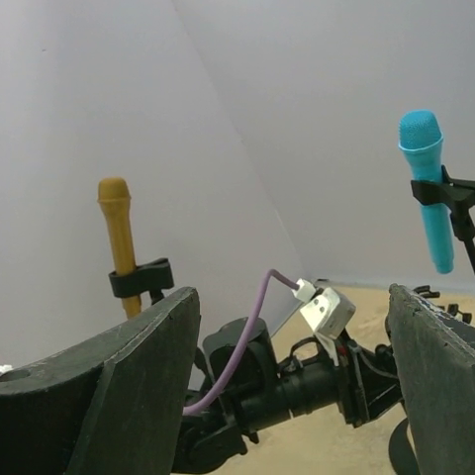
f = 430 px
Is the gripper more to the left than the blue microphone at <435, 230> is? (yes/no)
yes

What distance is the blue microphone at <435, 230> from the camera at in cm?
about 55.4 centimetres

